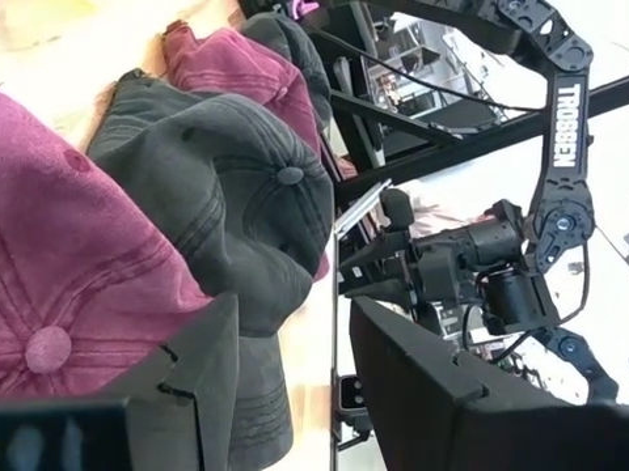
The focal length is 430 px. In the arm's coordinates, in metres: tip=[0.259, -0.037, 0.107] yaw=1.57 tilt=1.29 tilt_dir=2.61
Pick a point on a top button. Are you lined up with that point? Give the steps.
Top button: pixel (50, 342)
Spot straight below the gripper: (62, 369)
Offset right in the image ≈ -0.011 m
Offset up in the image ≈ 0.005 m
Image right, in the arm's axes = (cos(yaw), sin(yaw)) = (cos(1.57), sin(1.57)) = (0.001, 1.000)
Image up, in the arm's axes = (-sin(yaw), cos(yaw)) = (-1.000, 0.001)
Move = offset right * image right + offset up * image up = -0.011 * (0.001, 1.000) + 0.005 * (-1.000, 0.001) = (-0.005, -0.011) m
New position = tip + move = (0.259, -0.037) + (-0.005, -0.011) = (0.254, -0.048) m
Length of the move = sqrt((-0.005)^2 + (-0.011)^2) = 0.012 m
Lined up (within 0.02 m)? 0.012 < 0.02, so yes
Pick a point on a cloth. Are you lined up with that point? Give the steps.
Cloth: pixel (215, 169)
Spot straight below the gripper: (62, 369)
Offset right in the image ≈ 0.037 m
Offset up in the image ≈ 0.116 m
Image right, in the arm's axes = (cos(yaw), sin(yaw)) = (cos(1.57), sin(1.57)) = (0.001, 1.000)
Image up, in the arm's axes = (-sin(yaw), cos(yaw)) = (-1.000, 0.001)
Move = offset right * image right + offset up * image up = 0.037 * (0.001, 1.000) + 0.116 * (-1.000, 0.001) = (-0.116, 0.037) m
New position = tip + move = (0.259, -0.037) + (-0.116, 0.037) = (0.143, 0.000) m
Length of the move = sqrt((-0.116)^2 + 0.037^2) = 0.122 m
Lined up (within 0.02 m)? 0.122 >= 0.02, so no
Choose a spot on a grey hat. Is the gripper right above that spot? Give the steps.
Grey hat: pixel (267, 28)
Spot straight below the gripper: (62, 369)
Offset right in the image ≈ 0.110 m
Offset up in the image ≈ 0.390 m
Image right, in the arm's axes = (cos(yaw), sin(yaw)) = (cos(1.57), sin(1.57)) = (0.001, 1.000)
Image up, in the arm's axes = (-sin(yaw), cos(yaw)) = (-1.000, 0.001)
Move = offset right * image right + offset up * image up = 0.110 * (0.001, 1.000) + 0.390 * (-1.000, 0.001) = (-0.390, 0.110) m
New position = tip + move = (0.259, -0.037) + (-0.390, 0.110) = (-0.131, 0.073) m
Length of the move = sqrt((-0.390)^2 + 0.110^2) = 0.405 m
Lined up (within 0.02 m)? 0.405 >= 0.02, so no
